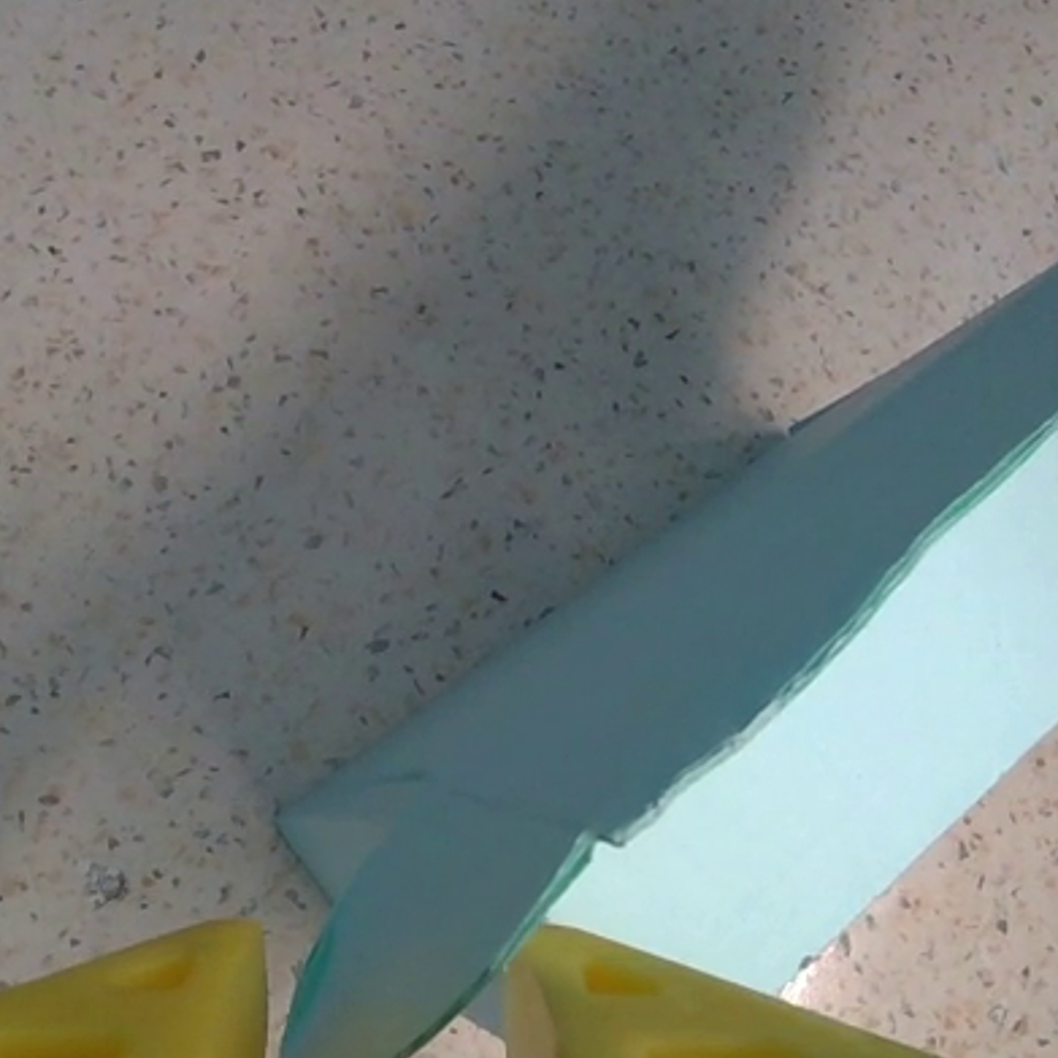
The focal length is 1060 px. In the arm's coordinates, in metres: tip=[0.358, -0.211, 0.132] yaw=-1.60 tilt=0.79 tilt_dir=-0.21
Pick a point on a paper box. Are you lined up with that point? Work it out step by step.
Paper box: at (694, 769)
Going straight down, the gripper lands at: (387, 978)
Error right in the image ≈ 0.021 m
Error up in the image ≈ 0.017 m
Image right, in the arm's axes = (cos(yaw), sin(yaw)) = (cos(-1.60), sin(-1.60)) = (-0.029, -1.000)
Image up, in the arm's axes = (-sin(yaw), cos(yaw)) = (1.000, -0.029)
Move = error right × image right + error up × image up = 0.021 × (-0.029, -1.000) + 0.017 × (1.000, -0.029) = (0.016, -0.021) m
Target = tip + move = (0.358, -0.211) + (0.016, -0.021) = (0.374, -0.232) m
Length of the move = √(0.016² + (-0.021)²) = 0.026 m
Lined up (within 0.02 m)? 0.026 ≥ 0.02, so no
